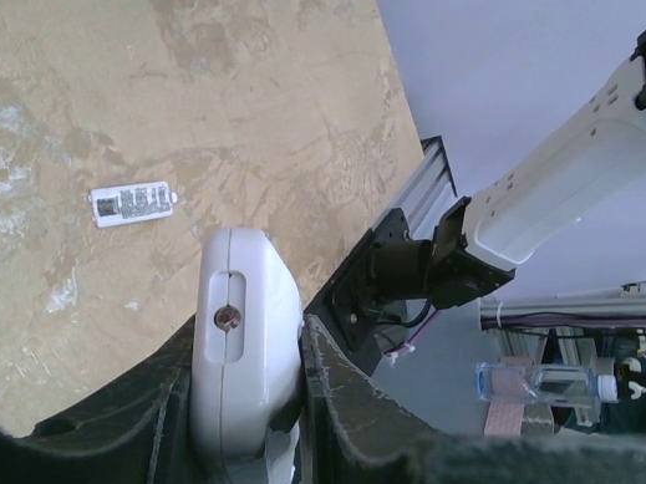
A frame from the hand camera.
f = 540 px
Pick the nearer of the surface at <523, 351> and the surface at <182, 10>. The surface at <182, 10>.
How far is the surface at <182, 10> to the surface at <233, 482>, in m? Roughly 0.376 metres.
Compute the norm of the vector from the surface at <523, 351> to the surface at <538, 215>. (in m) Roughly 0.723 metres.
Who's farther from the camera here, the surface at <233, 482> or the surface at <60, 349>? The surface at <60, 349>.
What's the z-distance of the surface at <41, 218> from the camera, in m? Roughly 0.286 metres.
